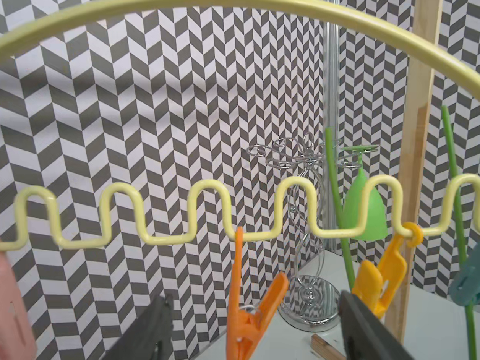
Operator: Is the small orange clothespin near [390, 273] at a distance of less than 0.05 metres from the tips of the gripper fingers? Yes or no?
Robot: no
